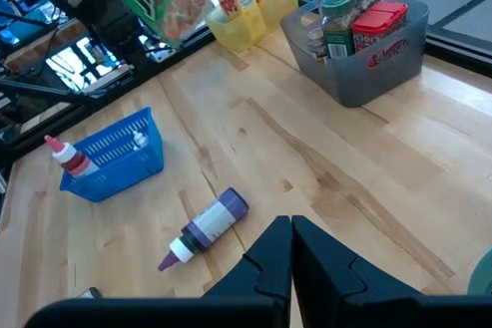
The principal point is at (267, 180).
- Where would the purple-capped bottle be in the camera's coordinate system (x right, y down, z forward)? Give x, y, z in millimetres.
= (-47, 35, 361)
